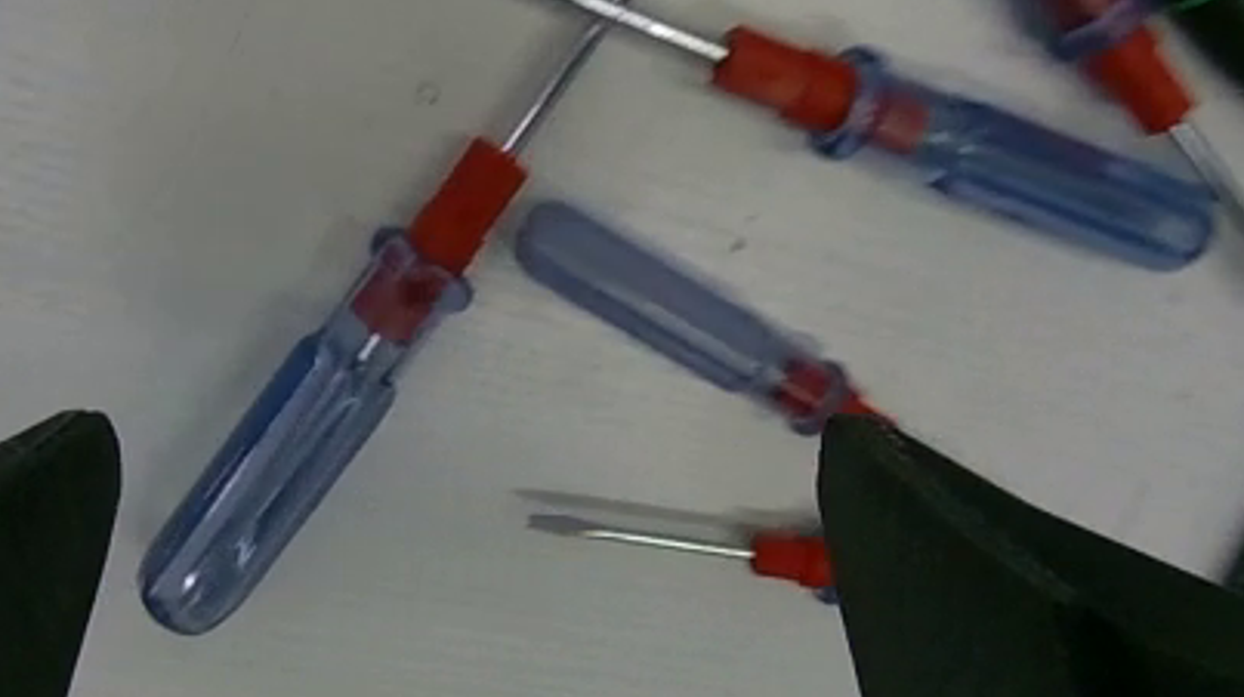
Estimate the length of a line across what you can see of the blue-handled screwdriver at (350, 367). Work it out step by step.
True size ≈ 12.9 cm
Edges: (158, 621), (603, 33)
Size in the image = √((603 − 158)² + (621 − 33)²) = 737 px
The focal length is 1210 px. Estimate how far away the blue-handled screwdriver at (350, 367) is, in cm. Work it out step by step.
Depth = focal length × true size ÷ size in the image = 1210 × 12.9 ÷ 737 = 21.2 cm
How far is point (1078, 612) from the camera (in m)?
0.08
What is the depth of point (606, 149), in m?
0.21
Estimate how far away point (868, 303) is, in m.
0.23
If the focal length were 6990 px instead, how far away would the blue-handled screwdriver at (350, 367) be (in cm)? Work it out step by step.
Depth = focal length × true size ÷ size in the image = 6990 × 12.9 ÷ 737 = 122.3 cm
